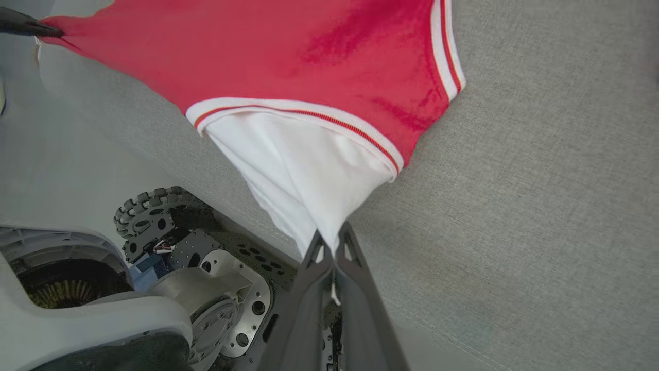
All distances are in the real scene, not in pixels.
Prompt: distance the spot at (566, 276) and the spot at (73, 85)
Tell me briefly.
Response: Estimated: 52.3 cm.

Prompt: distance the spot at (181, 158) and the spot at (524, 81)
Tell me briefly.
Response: Estimated: 28.6 cm.

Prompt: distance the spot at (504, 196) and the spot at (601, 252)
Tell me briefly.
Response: Estimated: 6.0 cm.

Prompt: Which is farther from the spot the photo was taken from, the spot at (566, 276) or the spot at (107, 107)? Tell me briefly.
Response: I think the spot at (107, 107).

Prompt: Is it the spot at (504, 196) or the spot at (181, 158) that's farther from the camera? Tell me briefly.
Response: the spot at (181, 158)

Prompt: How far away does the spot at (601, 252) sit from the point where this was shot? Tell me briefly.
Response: It's about 13.9 cm away.

